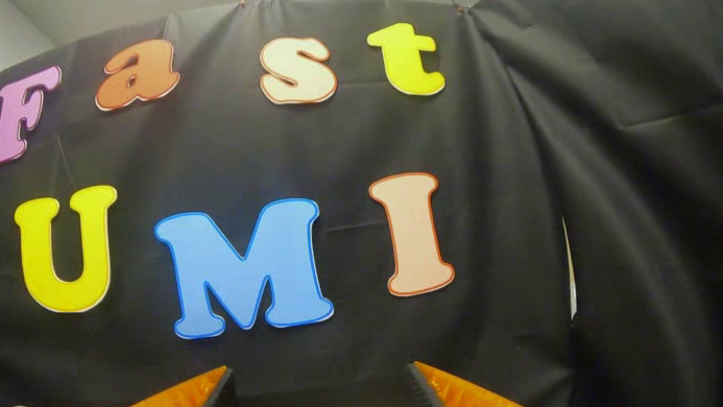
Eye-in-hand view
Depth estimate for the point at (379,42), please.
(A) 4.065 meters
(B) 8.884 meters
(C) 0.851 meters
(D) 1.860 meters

C

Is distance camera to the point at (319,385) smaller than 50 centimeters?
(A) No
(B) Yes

A

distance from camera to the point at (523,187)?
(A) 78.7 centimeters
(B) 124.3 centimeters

A

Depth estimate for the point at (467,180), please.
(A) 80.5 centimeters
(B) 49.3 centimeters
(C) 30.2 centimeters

A

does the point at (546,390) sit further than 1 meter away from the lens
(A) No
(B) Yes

A

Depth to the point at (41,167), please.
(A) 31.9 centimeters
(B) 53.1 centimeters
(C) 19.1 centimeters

B

